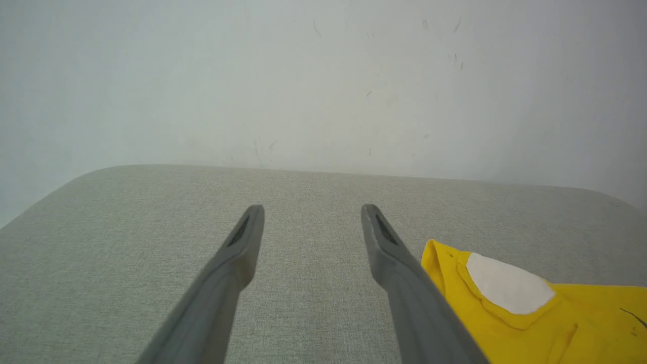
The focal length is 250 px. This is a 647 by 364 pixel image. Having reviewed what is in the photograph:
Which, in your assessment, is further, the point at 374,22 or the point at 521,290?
the point at 374,22

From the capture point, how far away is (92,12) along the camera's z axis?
422mm

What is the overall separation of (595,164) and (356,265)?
82.9cm

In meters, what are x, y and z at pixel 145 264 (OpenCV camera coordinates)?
(-0.170, 0.079, 0.233)

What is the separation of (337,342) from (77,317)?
20.5 centimetres

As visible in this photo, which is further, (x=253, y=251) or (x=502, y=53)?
(x=502, y=53)

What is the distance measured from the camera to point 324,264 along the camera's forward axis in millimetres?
251

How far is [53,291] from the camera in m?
0.20

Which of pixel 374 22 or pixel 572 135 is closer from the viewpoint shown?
pixel 374 22

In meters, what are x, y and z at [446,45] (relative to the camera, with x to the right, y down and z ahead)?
(0.246, -0.272, 0.484)

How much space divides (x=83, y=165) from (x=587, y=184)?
134.7cm

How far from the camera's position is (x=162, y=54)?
1.534ft

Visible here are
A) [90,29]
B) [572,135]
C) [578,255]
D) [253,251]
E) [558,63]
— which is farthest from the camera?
[572,135]

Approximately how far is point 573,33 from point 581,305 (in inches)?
22.63

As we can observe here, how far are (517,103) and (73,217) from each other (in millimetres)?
827

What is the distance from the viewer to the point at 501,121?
1.888ft

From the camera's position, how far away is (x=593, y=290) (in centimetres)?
23.3

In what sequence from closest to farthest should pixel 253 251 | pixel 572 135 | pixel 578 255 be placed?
pixel 253 251, pixel 578 255, pixel 572 135

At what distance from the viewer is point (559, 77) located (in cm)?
52.9

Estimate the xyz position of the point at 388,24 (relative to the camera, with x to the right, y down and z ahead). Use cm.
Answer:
(12.3, -29.8, 45.8)

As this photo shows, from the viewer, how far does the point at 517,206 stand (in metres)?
0.38

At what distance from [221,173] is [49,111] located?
1.538 feet

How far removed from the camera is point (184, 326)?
0.177 ft
